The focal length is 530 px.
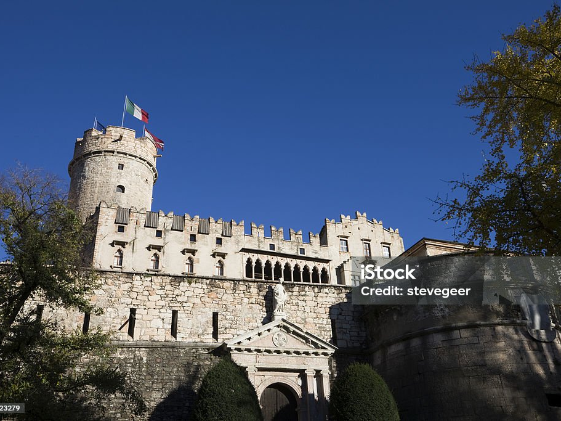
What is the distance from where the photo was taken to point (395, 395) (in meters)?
19.9

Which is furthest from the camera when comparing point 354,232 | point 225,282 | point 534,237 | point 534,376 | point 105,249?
point 354,232

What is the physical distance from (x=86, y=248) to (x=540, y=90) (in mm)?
37673

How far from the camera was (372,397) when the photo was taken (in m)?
16.3

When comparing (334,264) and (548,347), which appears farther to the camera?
(334,264)

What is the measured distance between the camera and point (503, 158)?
15170 millimetres

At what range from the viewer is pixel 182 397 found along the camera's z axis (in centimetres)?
1874

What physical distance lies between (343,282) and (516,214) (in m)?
26.8

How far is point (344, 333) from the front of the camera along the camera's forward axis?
73.8 feet

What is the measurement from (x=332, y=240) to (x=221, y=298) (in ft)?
98.5

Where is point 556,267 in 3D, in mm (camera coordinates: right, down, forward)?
(7912, 1640, 15158)

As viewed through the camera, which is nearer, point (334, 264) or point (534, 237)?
point (534, 237)

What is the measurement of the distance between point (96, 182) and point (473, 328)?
125ft

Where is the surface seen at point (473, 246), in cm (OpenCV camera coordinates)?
(538, 99, 1477)

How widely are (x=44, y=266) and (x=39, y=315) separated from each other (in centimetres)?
375

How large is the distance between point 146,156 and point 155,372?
3595 centimetres

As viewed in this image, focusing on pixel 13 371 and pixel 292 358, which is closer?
pixel 13 371

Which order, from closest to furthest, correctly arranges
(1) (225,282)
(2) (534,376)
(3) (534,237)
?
1. (3) (534,237)
2. (2) (534,376)
3. (1) (225,282)

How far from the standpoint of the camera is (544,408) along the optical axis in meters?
17.1

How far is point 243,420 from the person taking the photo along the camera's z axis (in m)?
15.4

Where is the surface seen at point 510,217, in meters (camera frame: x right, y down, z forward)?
(5.86, 0.19, 13.53)

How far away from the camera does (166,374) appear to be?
1900 centimetres

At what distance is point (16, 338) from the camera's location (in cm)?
1472
